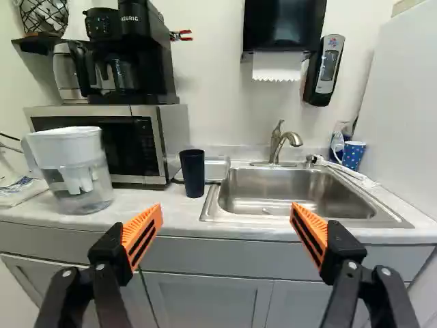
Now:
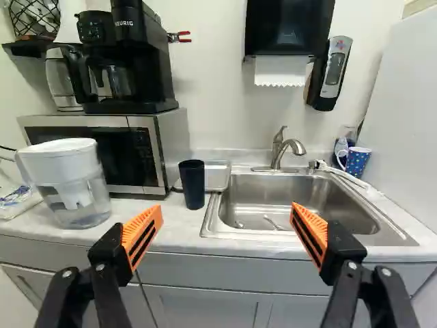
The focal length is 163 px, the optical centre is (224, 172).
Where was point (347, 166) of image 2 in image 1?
[343, 159]
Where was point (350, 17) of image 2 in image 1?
[342, 17]
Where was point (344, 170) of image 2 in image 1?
[341, 164]
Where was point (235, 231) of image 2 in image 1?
[235, 215]
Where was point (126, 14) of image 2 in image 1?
[132, 10]
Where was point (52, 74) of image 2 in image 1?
[58, 68]
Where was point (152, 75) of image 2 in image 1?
[155, 69]
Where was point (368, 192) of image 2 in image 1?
[364, 183]
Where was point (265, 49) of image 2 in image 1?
[262, 45]
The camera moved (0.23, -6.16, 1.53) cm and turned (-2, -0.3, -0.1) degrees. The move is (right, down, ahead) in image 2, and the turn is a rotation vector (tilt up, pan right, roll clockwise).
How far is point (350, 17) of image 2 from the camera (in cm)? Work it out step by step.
In image 1: (342, 17)
Lens distortion: too large to triangulate
Depth by eye ≈ 67.0 cm
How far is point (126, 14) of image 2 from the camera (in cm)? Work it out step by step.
In image 1: (132, 10)
Lens distortion: too large to triangulate
Depth by eye ≈ 44.6 cm
